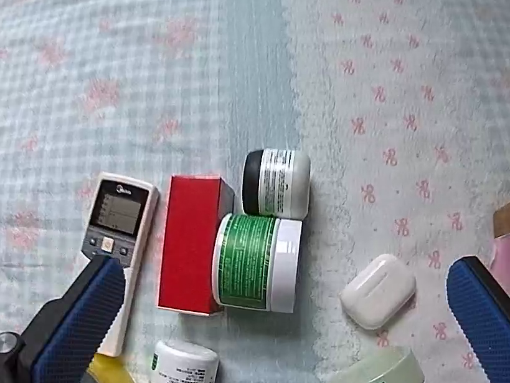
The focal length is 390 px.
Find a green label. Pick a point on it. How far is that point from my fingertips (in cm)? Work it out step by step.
Where the fingertips would meet: at (285, 252), depth ≈ 12.9 cm
Green label: at (246, 247), depth ≈ 24.9 cm
Ahead = object depth - fingertip depth = 24.9 - 12.9 = 12.0 cm
Right of the fingertips ≈ -2.4 cm
Down from the fingertips ≈ 3.0 cm
Straight-line distance = √(ahead² + right² + down²) = √(12.0² + (-2.4)² + 3.0²) = 12.6 cm
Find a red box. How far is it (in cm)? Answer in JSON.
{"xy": [198, 202], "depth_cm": 28.1}
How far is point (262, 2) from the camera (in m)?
0.387
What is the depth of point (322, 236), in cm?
30.5
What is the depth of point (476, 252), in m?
0.289
